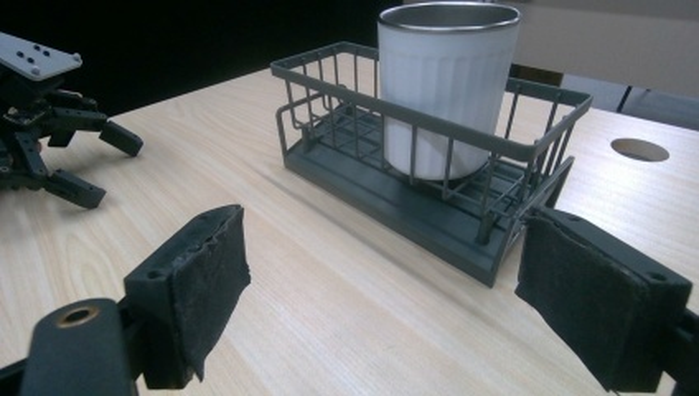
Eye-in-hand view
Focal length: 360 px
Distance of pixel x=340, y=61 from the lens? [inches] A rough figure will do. It's 26 inches away.
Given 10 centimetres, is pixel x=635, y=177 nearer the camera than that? nope
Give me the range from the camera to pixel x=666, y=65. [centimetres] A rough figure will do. Somewhere near 125 centimetres.
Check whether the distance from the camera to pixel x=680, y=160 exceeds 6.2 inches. yep
